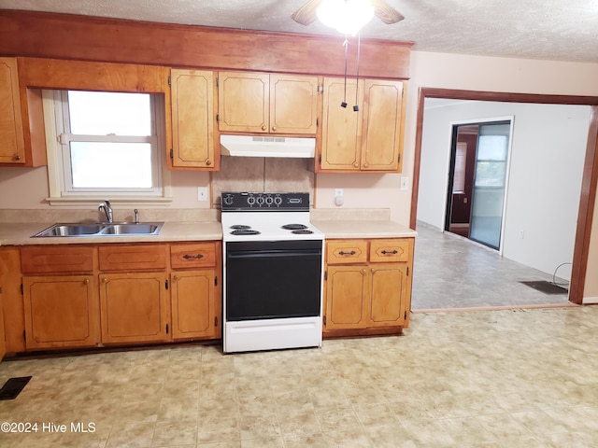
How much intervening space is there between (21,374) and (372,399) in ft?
7.16

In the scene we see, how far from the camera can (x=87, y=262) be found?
2836mm

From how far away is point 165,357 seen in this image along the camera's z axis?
298 centimetres

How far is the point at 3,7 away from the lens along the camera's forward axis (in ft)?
8.81

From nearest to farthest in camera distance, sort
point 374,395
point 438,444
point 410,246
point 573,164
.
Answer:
point 438,444, point 374,395, point 410,246, point 573,164

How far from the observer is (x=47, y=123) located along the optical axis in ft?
10.5

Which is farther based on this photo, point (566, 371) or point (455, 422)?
point (566, 371)

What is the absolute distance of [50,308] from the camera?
2.85 metres

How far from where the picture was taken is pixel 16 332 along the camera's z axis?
2834mm

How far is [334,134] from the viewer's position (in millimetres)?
3281

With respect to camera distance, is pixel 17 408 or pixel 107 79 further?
pixel 107 79

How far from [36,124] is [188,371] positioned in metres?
2.04

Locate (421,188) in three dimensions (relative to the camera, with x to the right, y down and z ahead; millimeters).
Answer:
(2412, -706, 8453)

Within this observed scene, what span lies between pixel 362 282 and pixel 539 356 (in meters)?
1.38

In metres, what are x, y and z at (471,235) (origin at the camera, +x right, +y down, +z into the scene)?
(2.81, 0.19, 7.02)

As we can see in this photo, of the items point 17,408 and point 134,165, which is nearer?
point 17,408

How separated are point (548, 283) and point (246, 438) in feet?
13.5

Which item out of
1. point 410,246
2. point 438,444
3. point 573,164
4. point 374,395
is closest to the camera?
point 438,444

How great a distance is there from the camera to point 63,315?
2867 mm

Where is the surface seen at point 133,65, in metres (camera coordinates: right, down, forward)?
(-1.14, -1.08, 2.95)

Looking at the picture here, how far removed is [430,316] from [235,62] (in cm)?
266

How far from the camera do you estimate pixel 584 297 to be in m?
4.22

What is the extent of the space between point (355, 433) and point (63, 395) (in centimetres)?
169
